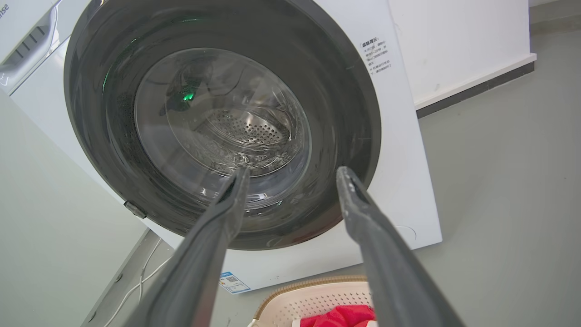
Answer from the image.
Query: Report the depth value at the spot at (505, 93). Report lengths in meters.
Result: 0.833 metres
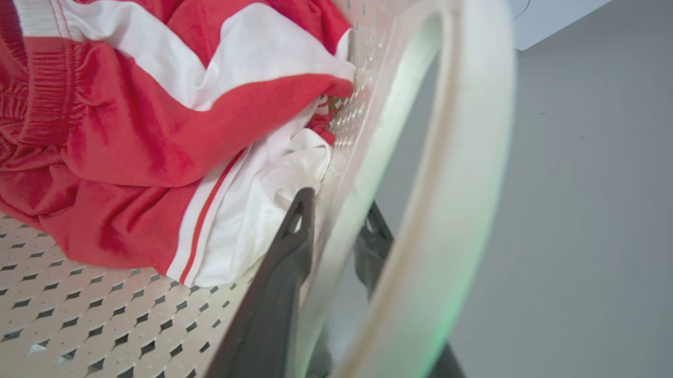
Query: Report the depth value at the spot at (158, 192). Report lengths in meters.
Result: 0.170 metres
